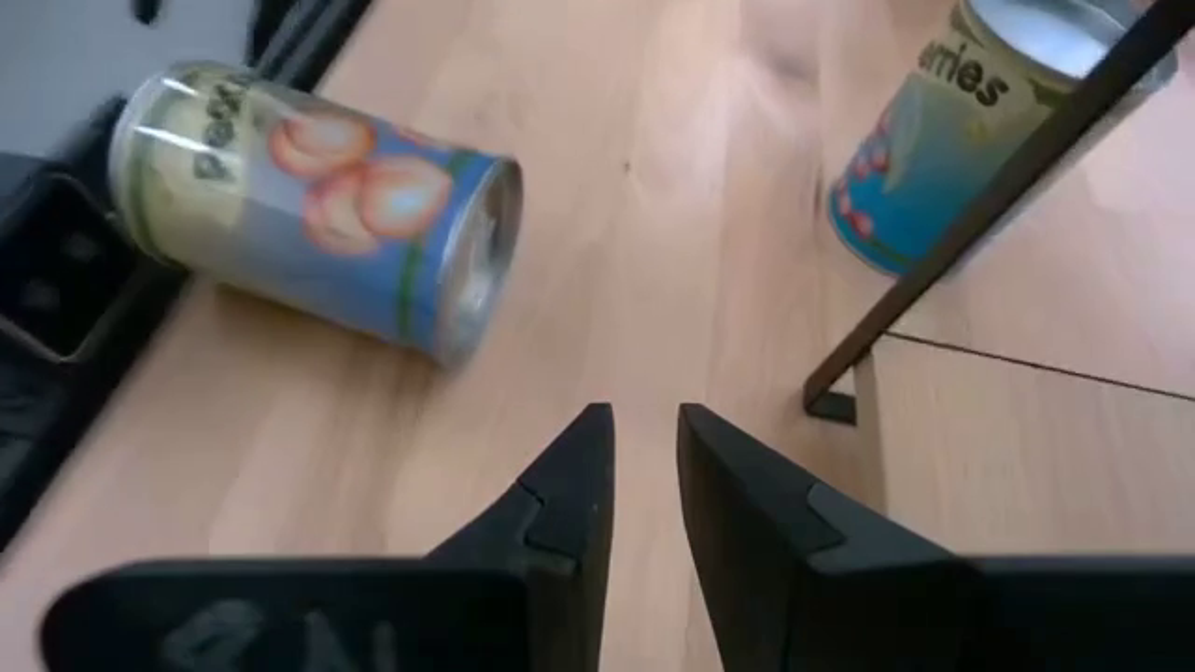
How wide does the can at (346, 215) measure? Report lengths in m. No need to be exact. 0.06 meters
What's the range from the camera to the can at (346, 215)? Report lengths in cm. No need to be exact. 17 centimeters
